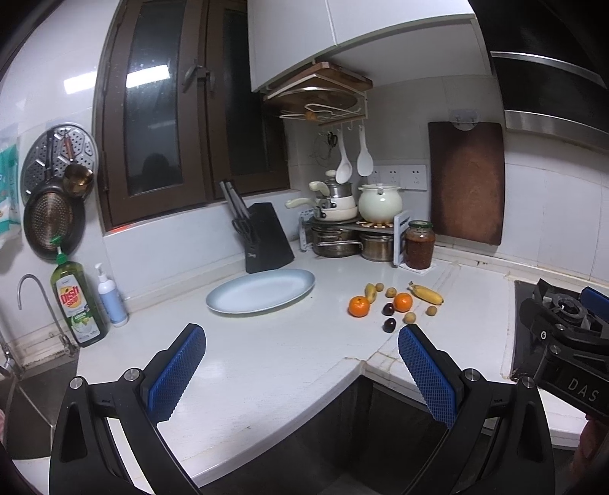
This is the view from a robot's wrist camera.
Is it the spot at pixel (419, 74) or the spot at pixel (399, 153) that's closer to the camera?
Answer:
The spot at pixel (419, 74).
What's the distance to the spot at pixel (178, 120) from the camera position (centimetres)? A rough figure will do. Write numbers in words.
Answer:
Fifty-eight centimetres.
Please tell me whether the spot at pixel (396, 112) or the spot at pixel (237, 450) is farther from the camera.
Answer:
The spot at pixel (396, 112).
